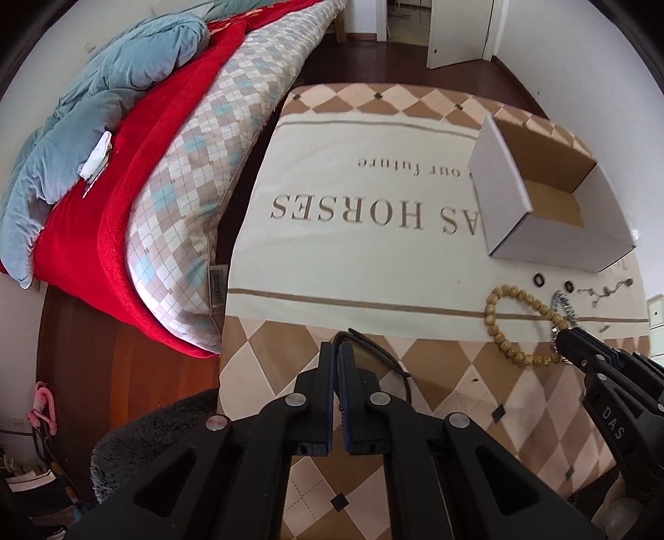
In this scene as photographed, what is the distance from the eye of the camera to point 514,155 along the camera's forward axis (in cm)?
20.5

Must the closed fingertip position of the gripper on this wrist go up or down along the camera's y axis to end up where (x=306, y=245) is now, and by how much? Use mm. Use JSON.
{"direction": "up", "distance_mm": 67}

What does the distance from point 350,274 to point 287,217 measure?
83 mm

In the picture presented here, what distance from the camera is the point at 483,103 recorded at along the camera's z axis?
0.281 metres

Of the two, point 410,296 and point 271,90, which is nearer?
point 410,296

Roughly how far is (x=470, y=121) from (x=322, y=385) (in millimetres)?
370

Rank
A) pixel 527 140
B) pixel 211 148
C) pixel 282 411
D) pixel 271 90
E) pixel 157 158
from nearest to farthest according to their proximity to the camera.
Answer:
pixel 282 411
pixel 527 140
pixel 157 158
pixel 211 148
pixel 271 90

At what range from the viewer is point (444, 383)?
17.1cm

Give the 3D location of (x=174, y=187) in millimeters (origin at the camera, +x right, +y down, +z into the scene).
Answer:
(-193, -114, 249)

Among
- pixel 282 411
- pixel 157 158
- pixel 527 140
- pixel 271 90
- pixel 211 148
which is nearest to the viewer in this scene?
pixel 282 411

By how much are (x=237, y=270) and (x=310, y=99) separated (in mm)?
272

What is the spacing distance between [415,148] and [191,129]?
0.307 metres

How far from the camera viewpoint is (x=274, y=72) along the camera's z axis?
372mm

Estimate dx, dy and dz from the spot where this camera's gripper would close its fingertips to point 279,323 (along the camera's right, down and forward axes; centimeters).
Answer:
(-4.3, -0.2, 6.9)

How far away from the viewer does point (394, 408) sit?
73mm

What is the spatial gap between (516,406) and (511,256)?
0.134m

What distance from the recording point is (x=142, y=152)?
0.231 m

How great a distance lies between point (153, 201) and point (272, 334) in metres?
0.216

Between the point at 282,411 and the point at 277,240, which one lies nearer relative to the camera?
the point at 282,411

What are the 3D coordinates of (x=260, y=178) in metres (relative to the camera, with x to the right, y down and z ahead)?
(-0.080, -0.112, 0.254)

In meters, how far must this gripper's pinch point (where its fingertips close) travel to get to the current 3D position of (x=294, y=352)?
0.070

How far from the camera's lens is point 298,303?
0.669 feet

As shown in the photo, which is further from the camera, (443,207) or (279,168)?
(279,168)

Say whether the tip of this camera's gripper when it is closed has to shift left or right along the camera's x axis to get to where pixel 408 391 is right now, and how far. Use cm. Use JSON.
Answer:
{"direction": "right", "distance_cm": 5.6}

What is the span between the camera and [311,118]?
28.4 cm

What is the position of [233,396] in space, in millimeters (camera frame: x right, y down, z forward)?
(-82, 94, 182)

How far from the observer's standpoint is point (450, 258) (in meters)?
0.204
